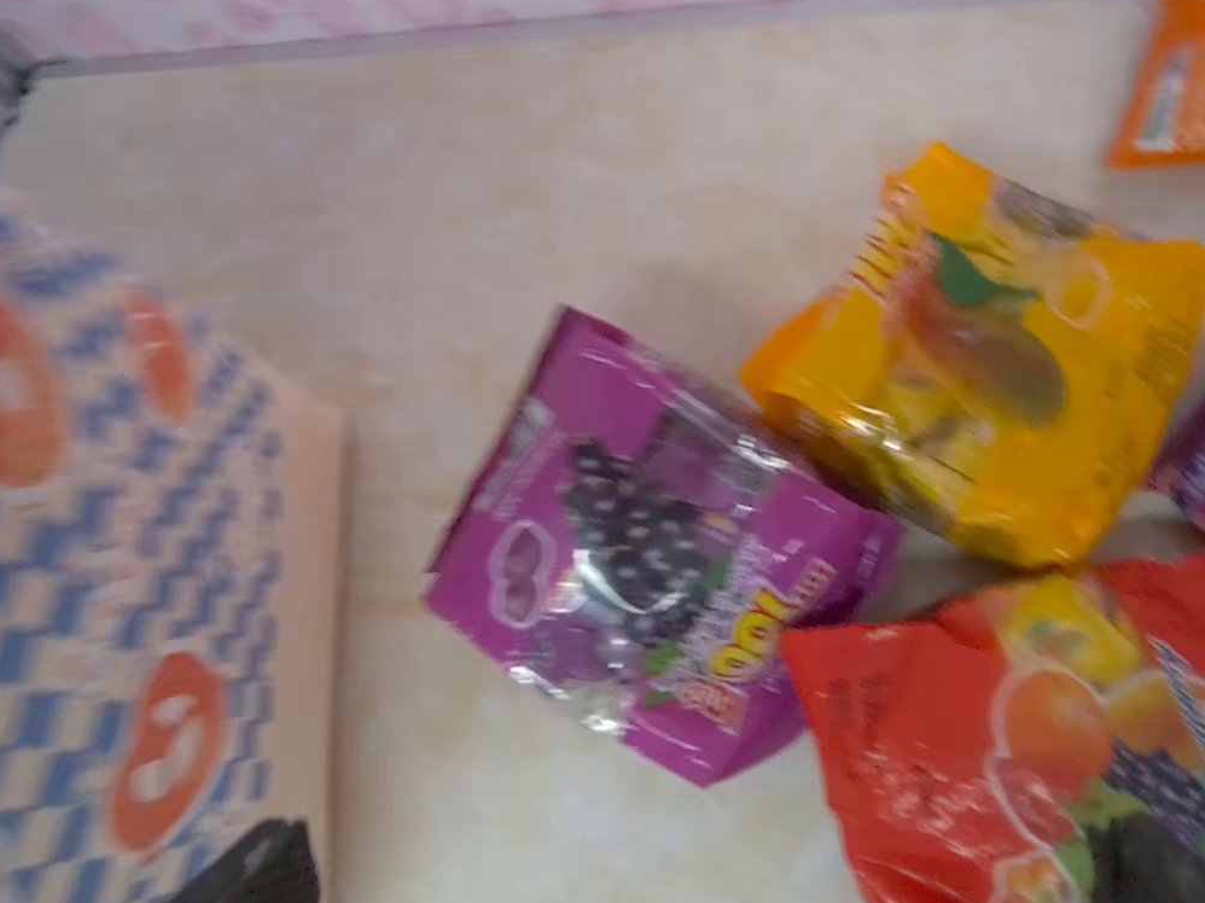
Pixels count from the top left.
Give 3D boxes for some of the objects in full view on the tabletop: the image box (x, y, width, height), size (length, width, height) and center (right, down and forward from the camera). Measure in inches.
- purple grape candy packet: [426, 308, 476, 477]; [5.8, 4.8, 3.7]; [0.9, 1.7, 13.0] in

